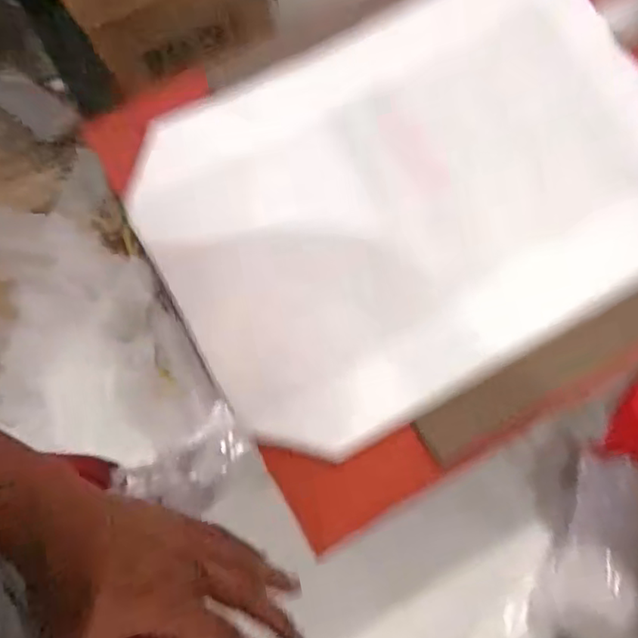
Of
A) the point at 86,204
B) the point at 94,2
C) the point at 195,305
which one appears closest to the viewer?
the point at 195,305

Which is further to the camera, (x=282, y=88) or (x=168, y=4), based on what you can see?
(x=168, y=4)

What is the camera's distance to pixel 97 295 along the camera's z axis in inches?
59.43

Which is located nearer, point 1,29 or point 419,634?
point 419,634

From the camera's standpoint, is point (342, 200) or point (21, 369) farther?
point (21, 369)

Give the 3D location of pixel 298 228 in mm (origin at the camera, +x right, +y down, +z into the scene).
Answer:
(-15, -74, 498)

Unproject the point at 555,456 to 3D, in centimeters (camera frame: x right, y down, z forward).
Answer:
(29.5, 17.0, 72.1)

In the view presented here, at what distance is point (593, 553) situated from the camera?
66.3 centimetres

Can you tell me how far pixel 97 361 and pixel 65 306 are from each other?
15.3 centimetres

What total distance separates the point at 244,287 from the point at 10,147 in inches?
54.09

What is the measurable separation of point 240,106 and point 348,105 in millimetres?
88

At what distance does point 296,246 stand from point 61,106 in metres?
1.385

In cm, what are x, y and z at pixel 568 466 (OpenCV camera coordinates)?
(30.8, 18.2, 71.6)

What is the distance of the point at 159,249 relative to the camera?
0.483 metres

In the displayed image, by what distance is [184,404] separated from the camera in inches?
57.87

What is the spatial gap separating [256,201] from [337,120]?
0.095 m

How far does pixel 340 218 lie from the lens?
1.635ft

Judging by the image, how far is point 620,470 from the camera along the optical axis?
70.5cm

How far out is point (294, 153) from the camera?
50.4 cm

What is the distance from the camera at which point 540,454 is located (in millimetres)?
723

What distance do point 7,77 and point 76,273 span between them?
54.8cm

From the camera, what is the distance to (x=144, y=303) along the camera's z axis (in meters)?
1.471

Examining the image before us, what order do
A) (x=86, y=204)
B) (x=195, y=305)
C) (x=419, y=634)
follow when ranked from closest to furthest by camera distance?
(x=195, y=305) < (x=419, y=634) < (x=86, y=204)
